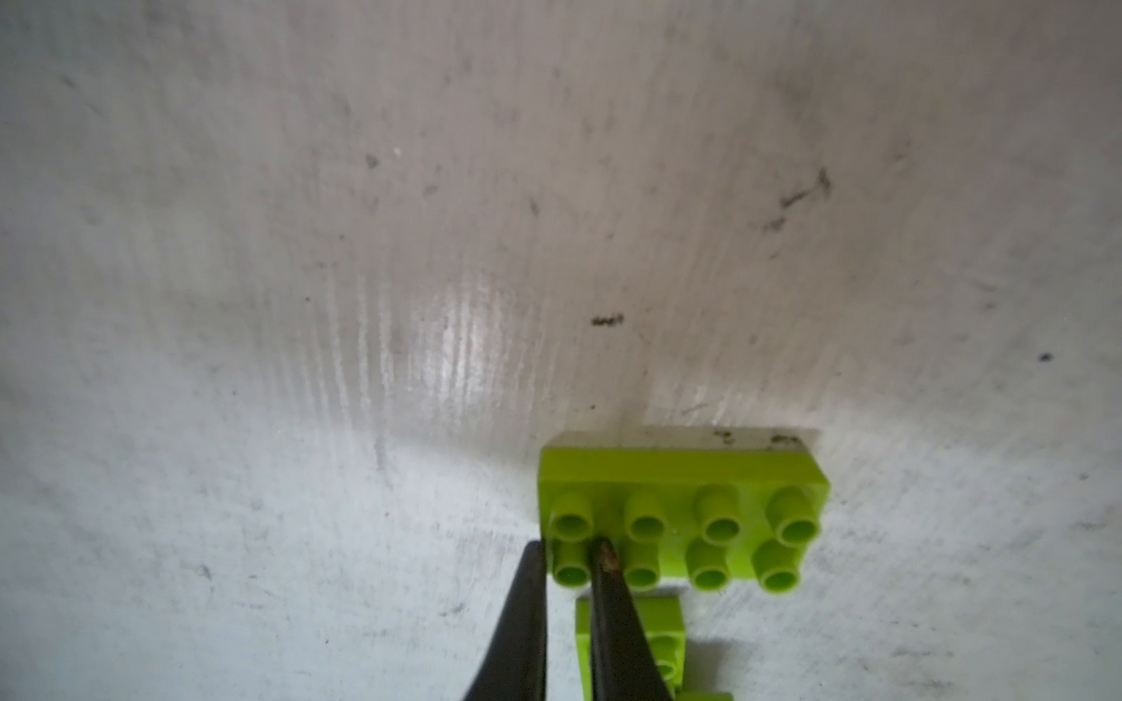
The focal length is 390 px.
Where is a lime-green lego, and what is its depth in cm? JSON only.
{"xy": [710, 517], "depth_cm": 8.6}
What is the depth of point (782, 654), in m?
0.135
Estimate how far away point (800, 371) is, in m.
0.088
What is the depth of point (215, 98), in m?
0.064
